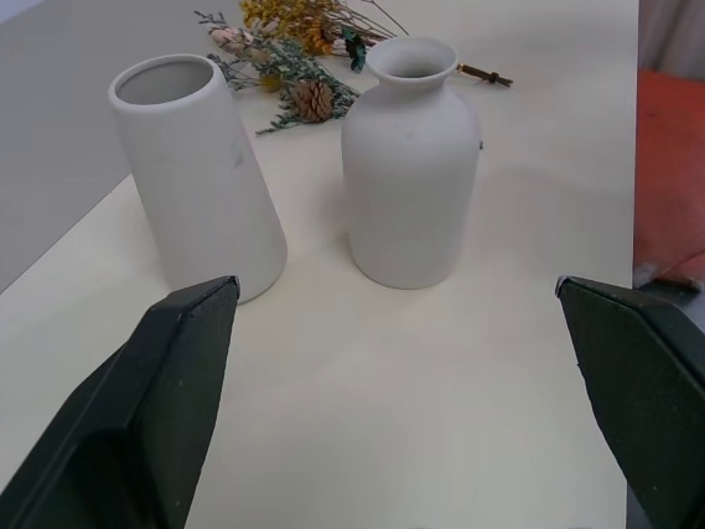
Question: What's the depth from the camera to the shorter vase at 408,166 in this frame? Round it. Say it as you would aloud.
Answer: twenty-five centimetres

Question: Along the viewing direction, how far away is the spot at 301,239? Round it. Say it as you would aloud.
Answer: thirty-five centimetres

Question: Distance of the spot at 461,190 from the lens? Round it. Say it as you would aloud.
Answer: twenty-seven centimetres

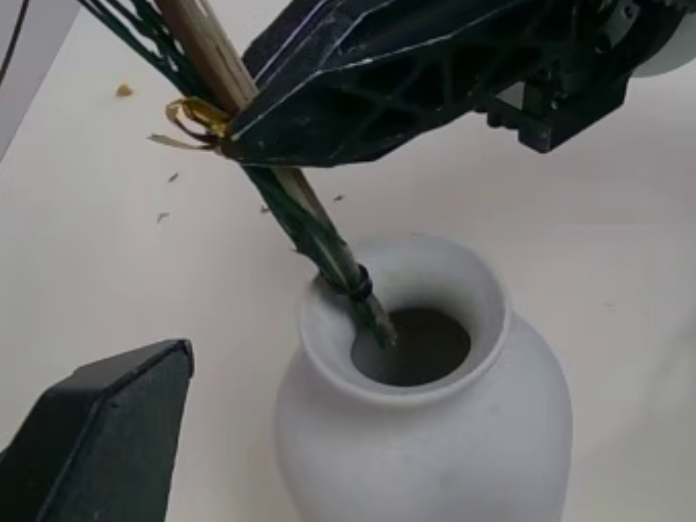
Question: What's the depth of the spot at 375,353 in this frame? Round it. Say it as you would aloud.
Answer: nineteen centimetres

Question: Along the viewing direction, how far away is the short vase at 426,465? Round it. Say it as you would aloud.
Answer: eighteen centimetres

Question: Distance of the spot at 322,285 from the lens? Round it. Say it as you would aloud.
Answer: eighteen centimetres

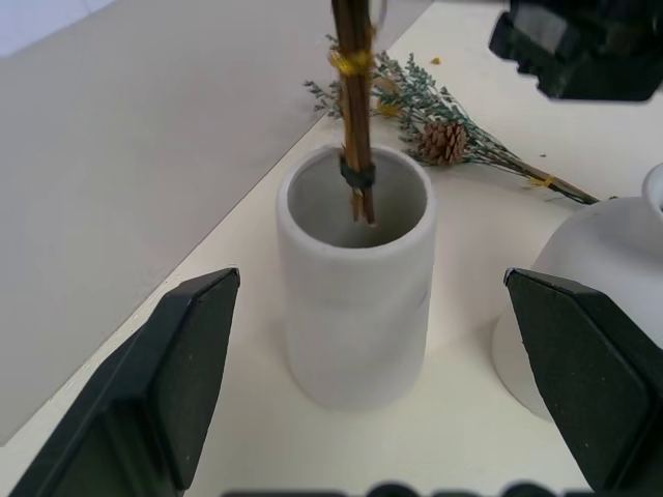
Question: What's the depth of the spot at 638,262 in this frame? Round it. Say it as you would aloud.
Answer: fifteen centimetres

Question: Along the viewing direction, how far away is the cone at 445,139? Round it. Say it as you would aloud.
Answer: thirty-three centimetres

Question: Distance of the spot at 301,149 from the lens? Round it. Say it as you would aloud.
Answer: thirty-six centimetres

